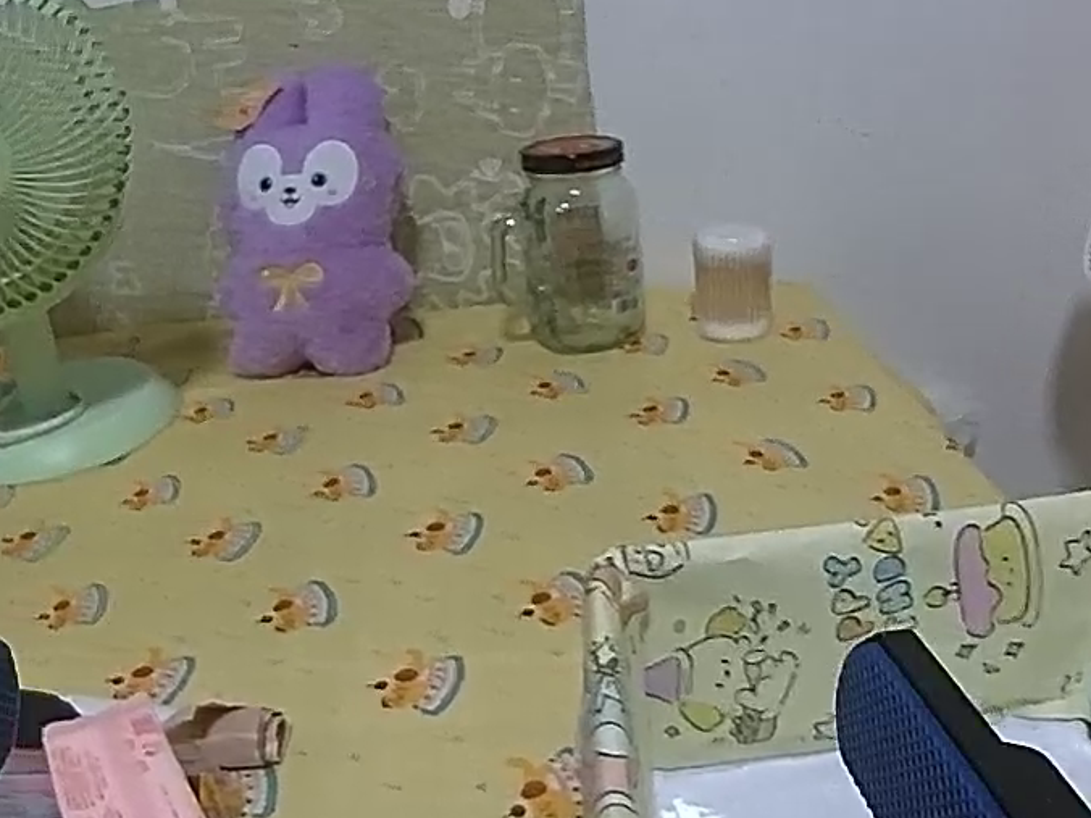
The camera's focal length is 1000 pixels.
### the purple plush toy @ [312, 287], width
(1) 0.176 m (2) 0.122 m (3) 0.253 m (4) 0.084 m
2

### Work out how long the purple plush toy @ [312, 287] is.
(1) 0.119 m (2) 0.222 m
2

